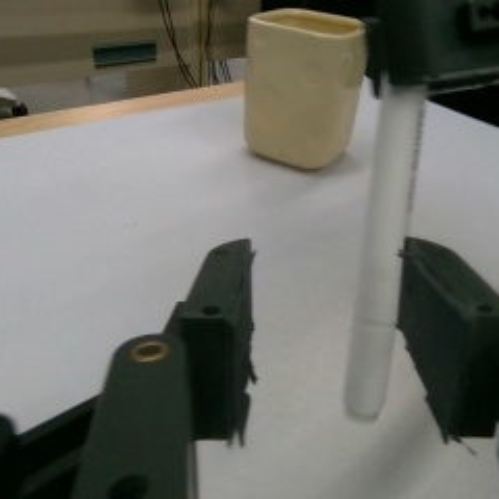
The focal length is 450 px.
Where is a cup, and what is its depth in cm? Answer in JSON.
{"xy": [306, 44], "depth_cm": 32.2}
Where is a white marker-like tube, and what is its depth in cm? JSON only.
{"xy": [402, 113], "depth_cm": 11.8}
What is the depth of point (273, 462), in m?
0.18
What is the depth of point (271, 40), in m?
0.33
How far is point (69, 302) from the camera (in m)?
0.24
